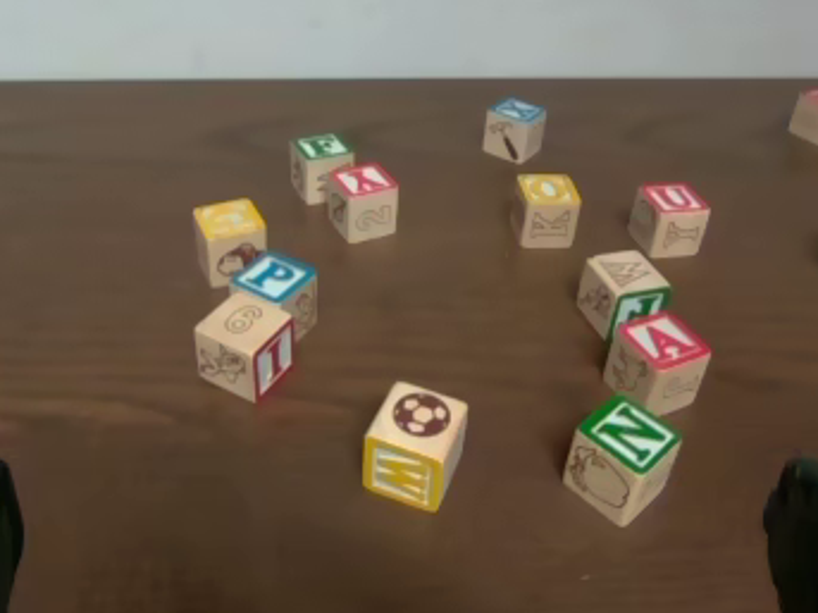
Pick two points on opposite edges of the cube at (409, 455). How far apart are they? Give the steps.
True size ≈ 4.2 cm
Edges: (394, 499), (432, 391)
Size in pixels = √((432 − 394)² + (499 − 391)²) = 114 px
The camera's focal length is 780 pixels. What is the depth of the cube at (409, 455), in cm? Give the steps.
Depth = focal length × true size ÷ size in pixels = 780 × 4.2 ÷ 114 = 28.7 cm
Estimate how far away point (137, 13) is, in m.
0.569
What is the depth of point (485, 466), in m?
0.304
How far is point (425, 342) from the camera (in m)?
0.363
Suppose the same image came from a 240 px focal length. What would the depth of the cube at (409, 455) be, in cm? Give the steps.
Depth = focal length × true size ÷ size in pixels = 240 × 4.2 ÷ 114 = 8.8 cm
